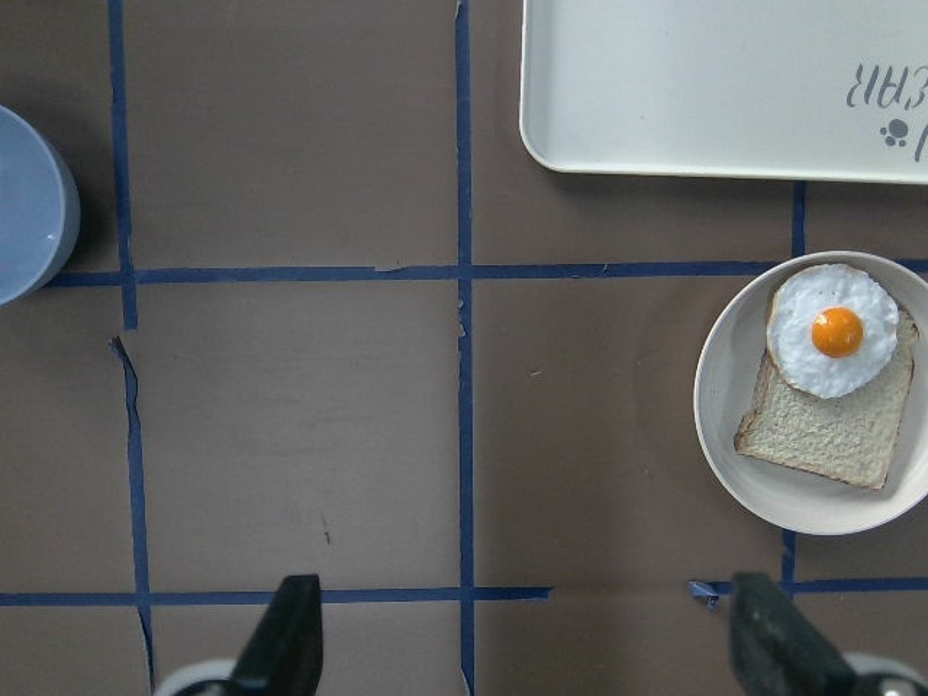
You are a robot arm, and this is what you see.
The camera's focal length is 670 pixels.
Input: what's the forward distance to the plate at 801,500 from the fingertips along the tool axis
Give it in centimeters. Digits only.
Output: 31.6
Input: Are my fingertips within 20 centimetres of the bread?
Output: No
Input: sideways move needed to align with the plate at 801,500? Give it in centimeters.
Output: 22.4 to the right
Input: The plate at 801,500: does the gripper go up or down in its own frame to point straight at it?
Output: down
